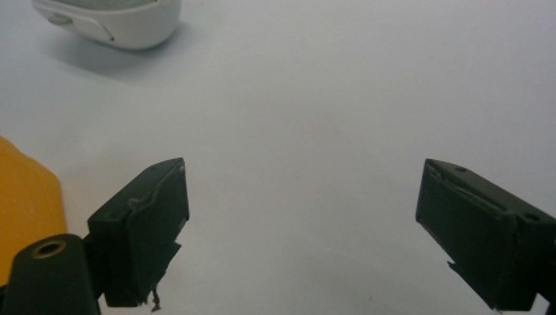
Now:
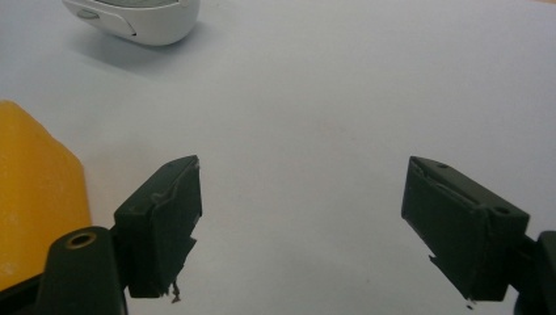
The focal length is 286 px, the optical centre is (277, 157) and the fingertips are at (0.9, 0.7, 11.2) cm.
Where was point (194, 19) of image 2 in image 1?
[176, 19]
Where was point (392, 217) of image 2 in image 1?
[400, 220]
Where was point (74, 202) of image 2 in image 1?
[46, 222]
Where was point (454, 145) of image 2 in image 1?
[457, 144]
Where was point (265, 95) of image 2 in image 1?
[255, 97]
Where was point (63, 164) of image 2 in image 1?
[34, 182]
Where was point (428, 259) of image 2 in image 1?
[446, 265]
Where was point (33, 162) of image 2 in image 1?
out of view
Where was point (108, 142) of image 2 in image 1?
[86, 154]
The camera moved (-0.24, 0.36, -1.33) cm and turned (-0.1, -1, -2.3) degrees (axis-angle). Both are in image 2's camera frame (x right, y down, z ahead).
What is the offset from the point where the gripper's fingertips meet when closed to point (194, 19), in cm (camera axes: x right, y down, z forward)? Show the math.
Match in image 1: (176, 19)
Lens distortion: small
Without the rotation = (176, 19) rotated by (0.1, 1, 2.3) degrees = (187, 15)
Parallax in x = 187 - 194 = -7 px, too small to triangulate
Estimated depth: about 26.8 cm
Right of the camera = (x - centre x) * depth / focal length = (194 - 277) * 26.8 / 286 = -7.8 cm
Down from the camera = (y - centre y) * depth / focal length = (19 - 157) * 26.8 / 286 = -12.9 cm
From the fingertips = (right, down, depth) - fingertips = (-7.8, -12.9, 26.8) - (0.9, 0.7, 11.2) = (-8.7, -13.6, 15.6) cm
Is that point where the fingertips would close? no
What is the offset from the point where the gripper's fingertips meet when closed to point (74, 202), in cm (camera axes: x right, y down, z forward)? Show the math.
Match in image 1: (46, 222)
Lens distortion: small
Without the rotation = (46, 222) rotated by (0.1, 1, 2.3) degrees = (52, 211)
Parallax in x = 52 - 74 = -22 px
Pixels from centre = 52 - 277 = -225 px
Depth = (focal length * move right - pixels from centre * move ahead) / parallax = (286 * (-0.24) - (-225) * (-1.33)) / (-22) = (-68.64 - 299.25) / (-22) = -367.89 / (-22) = 16.7 cm
Right of the camera: about -12.0 cm
Down from the camera: about 2.7 cm
From the fingertips = (right, down, depth) - fingertips = (-12.0, 2.7, 16.7) - (0.9, 0.7, 11.2) = (-12.9, 2.0, 5.5) cm
Is that point where the fingertips would close? no
